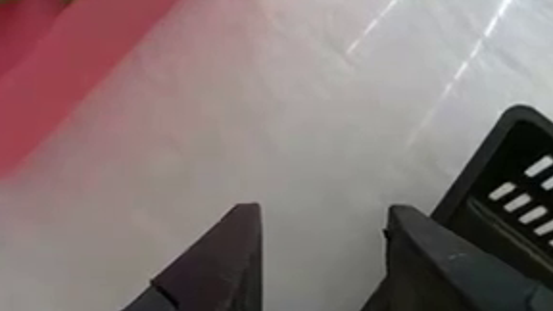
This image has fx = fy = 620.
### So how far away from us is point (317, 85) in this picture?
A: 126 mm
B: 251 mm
B

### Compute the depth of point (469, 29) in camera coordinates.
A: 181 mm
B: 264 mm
B

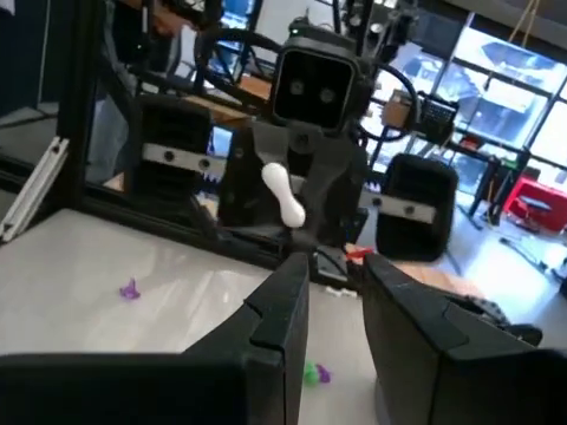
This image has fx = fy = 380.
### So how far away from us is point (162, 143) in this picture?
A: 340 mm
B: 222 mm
B

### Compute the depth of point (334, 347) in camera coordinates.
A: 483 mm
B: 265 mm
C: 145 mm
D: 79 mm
A

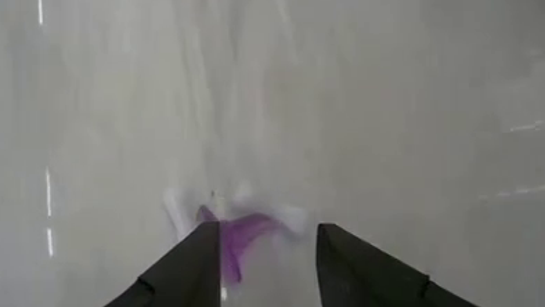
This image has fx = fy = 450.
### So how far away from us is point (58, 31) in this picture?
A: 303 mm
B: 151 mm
B

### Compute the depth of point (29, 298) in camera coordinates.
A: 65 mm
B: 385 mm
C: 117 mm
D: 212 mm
C

